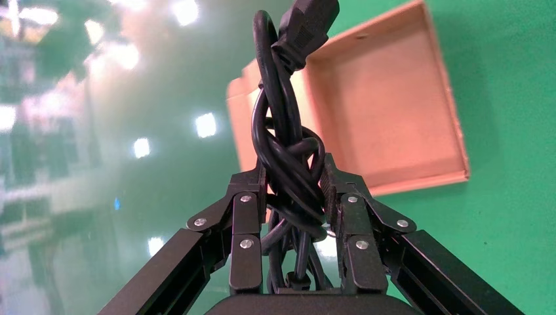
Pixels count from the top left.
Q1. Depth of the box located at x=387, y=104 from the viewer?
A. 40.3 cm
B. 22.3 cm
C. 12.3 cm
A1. A

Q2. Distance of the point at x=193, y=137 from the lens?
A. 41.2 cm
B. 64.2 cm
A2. B

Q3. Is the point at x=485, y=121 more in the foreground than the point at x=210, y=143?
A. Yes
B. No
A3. A

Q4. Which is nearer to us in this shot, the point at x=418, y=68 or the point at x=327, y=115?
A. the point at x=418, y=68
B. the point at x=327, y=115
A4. A

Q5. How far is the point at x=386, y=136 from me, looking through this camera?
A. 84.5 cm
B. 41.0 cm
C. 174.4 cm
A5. B

